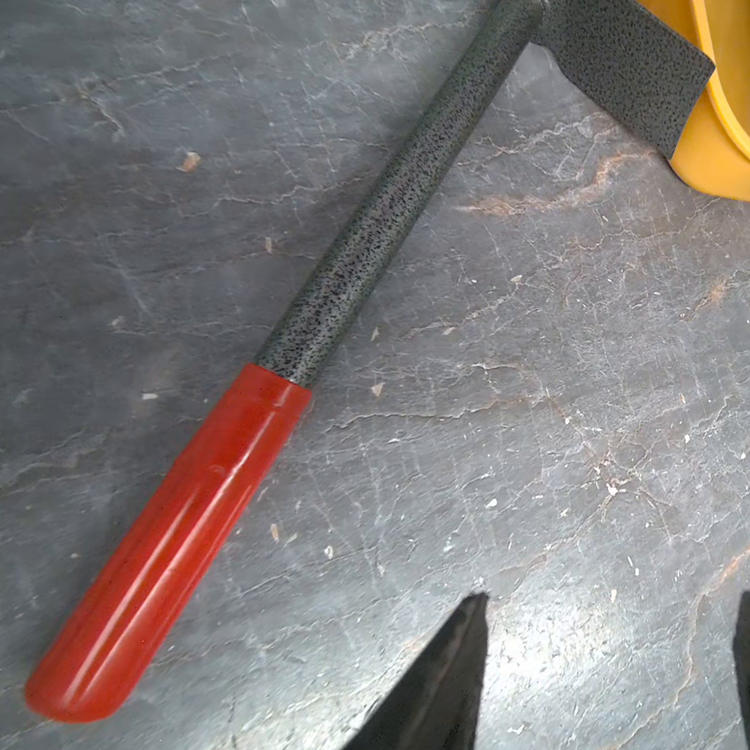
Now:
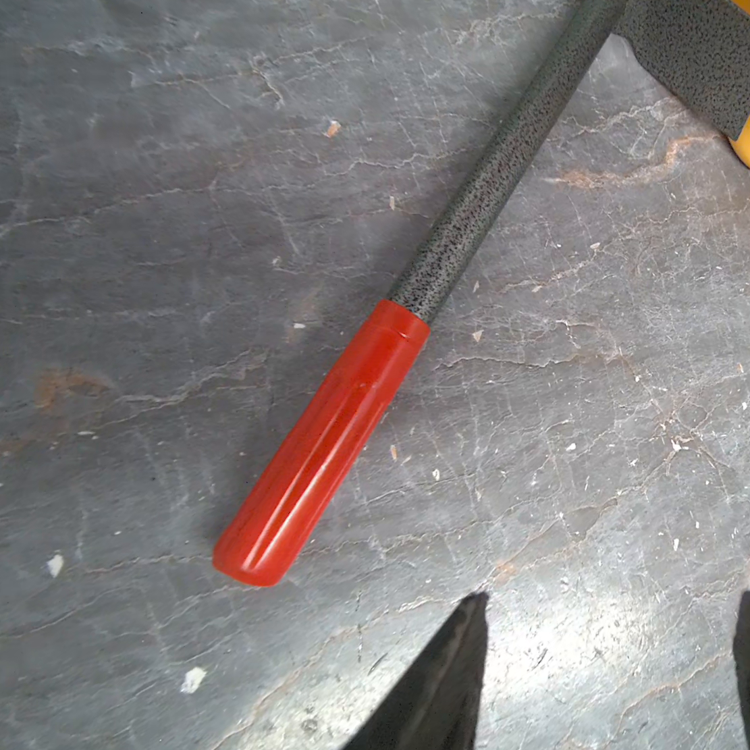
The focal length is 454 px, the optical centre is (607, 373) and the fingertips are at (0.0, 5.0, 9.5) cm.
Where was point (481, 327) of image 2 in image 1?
[382, 379]
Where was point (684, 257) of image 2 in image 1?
[619, 284]
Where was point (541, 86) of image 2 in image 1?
[442, 107]
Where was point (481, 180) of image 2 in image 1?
[369, 218]
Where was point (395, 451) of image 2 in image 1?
[277, 531]
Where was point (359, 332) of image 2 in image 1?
[219, 404]
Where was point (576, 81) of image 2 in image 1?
[488, 98]
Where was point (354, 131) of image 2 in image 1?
[218, 163]
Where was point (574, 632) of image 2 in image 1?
[498, 708]
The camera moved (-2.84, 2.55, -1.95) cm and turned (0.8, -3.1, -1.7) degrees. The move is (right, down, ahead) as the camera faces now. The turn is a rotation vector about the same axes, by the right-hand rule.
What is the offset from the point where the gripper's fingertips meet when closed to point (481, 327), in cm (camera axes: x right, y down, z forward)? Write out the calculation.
Match in image 1: (382, 379)
Lens distortion: small
Corrected for the turn = (382, 379) rotated by (-0.8, 3.1, 1.7) degrees = (412, 379)
Parallax in x = 412 - 481 = -69 px
Pixels from centre = 412 - 607 = -195 px
Depth = (focal length * move right - pixels from centre * move ahead) / parallax = (454 * (-2.84) - (-195) * (-1.95)) / (-69) = (-1289.36 - 380.25) / (-69) = -1669.61 / (-69) = 24.2 cm
Right of the camera: about -6.7 cm
Down from the camera: about -2.3 cm
Offset = (right, down, depth) - fingertips = (-6.7, -2.3, 24.2) - (0.0, 5.0, 9.5) = (-6.7, -7.3, 14.7) cm
Between the fingers? no
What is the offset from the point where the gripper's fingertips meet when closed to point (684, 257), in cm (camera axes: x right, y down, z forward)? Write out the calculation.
Match in image 1: (619, 284)
Lens distortion: small
Corrected for the turn = (619, 284) rotated by (-0.8, 3.1, 1.7) degrees = (646, 291)
Parallax in x = 646 - 684 = -38 px
Pixels from centre = 646 - 607 = 39 px
Depth = (focal length * move right - pixels from centre * move ahead) / parallax = (454 * (-2.84) - 39 * (-1.95)) / (-38) = (-1289.36 - (-76.05)) / (-38) = -1213.31 / (-38) = 31.9 cm
Right of the camera: about 5.4 cm
Down from the camera: about -7.6 cm
Offset = (right, down, depth) - fingertips = (5.4, -7.6, 31.9) - (0.0, 5.0, 9.5) = (5.4, -12.6, 22.4) cm
Between the fingers? no
